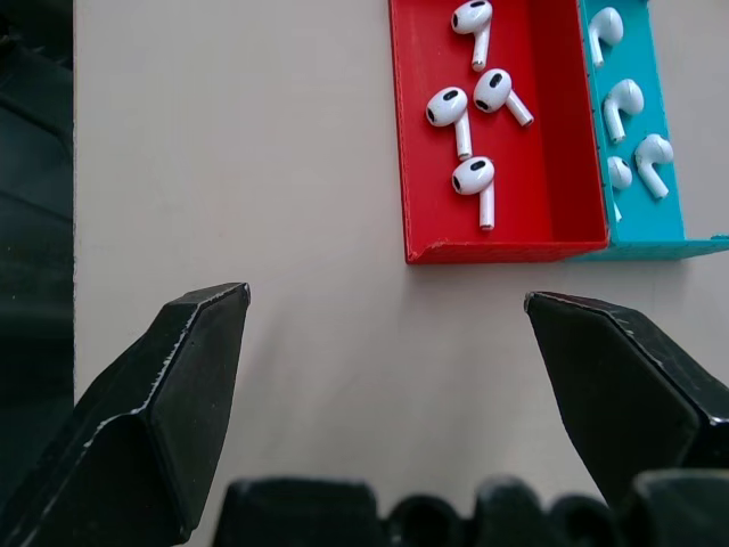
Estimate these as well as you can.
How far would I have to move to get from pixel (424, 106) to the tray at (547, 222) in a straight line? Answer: It's about 7.3cm.
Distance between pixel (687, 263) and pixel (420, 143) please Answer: Just about 14.3cm.
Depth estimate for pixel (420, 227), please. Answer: Roughly 18.2cm.
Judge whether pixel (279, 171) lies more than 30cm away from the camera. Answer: No.
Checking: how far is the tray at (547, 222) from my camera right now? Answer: The camera is 19.4cm from the tray at (547, 222).
